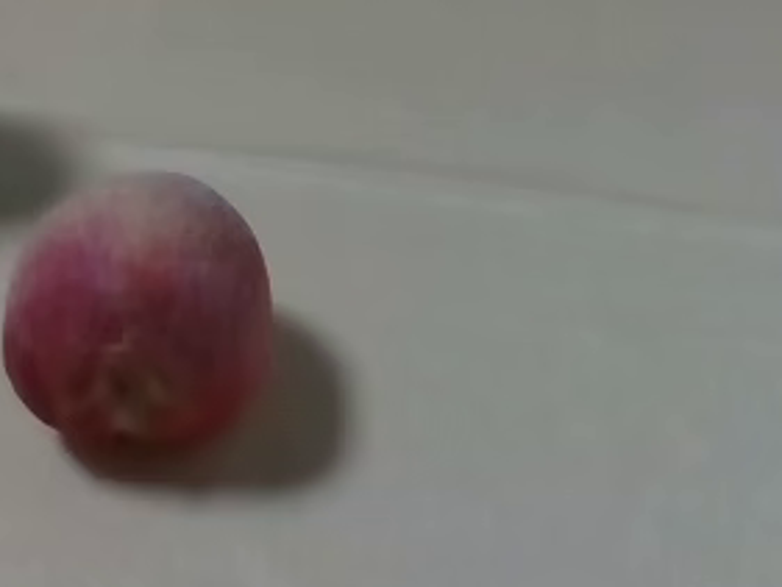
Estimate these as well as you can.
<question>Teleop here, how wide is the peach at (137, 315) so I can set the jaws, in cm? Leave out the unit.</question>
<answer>6.6</answer>
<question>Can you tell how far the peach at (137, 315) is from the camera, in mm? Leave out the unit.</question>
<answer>422</answer>
